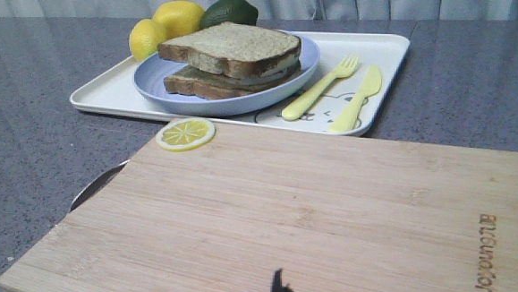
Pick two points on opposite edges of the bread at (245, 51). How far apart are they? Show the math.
True span: about 15.0 cm
Edges: (172, 39), (297, 61)
Apparent span = sqrt((297 - 172)^2 + (61 - 39)^2) = 127 px
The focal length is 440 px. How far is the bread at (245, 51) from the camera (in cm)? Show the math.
Distance = focal length * true span / apparent span = 440 * 15.0 / 127 = 52.0 cm
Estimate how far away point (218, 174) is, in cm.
37.9
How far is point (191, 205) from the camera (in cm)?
35.0
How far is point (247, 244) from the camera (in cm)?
30.8
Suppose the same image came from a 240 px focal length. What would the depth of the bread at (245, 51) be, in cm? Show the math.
Distance = focal length * true span / apparent span = 240 * 15.0 / 127 = 28.3 cm
